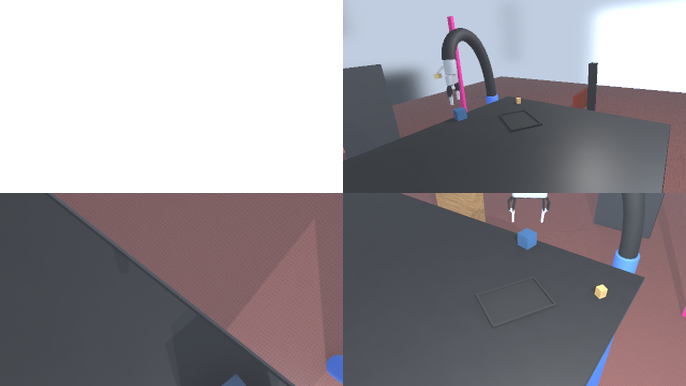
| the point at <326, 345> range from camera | 39.7 inches |
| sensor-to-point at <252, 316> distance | 42.8 inches |
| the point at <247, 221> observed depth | 44.1 inches |
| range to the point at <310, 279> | 41.1 inches |
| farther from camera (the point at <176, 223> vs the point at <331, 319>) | the point at <176, 223> |
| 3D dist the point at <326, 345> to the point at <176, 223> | 29.7 inches |
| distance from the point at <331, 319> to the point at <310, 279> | 6.9 inches |
